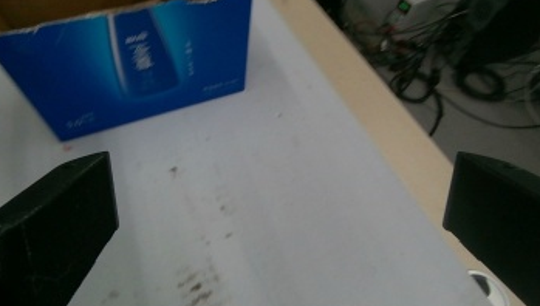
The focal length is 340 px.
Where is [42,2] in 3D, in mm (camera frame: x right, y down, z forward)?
(-246, -163, 342)

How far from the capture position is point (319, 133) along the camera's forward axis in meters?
0.444

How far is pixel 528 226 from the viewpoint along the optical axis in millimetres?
75

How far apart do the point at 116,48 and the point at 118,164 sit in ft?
0.461

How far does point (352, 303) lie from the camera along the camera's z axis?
341 millimetres

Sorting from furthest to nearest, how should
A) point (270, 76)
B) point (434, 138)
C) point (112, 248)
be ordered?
point (434, 138) → point (270, 76) → point (112, 248)

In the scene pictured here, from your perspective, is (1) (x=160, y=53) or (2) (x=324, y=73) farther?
(2) (x=324, y=73)

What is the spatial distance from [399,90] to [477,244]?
1.418m

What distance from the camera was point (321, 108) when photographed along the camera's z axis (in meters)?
0.466

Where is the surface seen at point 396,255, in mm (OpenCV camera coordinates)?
(135, 110, 370)

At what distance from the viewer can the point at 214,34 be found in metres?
0.359

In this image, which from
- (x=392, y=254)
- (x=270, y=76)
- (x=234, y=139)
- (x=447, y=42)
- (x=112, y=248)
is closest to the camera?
(x=112, y=248)

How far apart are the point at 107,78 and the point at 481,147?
1.374m

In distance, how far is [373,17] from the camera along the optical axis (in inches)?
65.46

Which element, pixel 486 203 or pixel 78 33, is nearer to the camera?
pixel 486 203

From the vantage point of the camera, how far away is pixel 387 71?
1475 mm

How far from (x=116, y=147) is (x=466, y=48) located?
1.491m

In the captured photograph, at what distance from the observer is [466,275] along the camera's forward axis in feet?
1.204

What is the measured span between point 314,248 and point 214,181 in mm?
135

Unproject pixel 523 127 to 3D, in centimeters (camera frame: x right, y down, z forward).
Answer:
(99.9, -10.2, 138.3)

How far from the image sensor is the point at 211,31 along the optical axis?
355 mm

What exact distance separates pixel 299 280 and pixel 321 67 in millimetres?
321

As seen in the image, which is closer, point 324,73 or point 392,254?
point 392,254
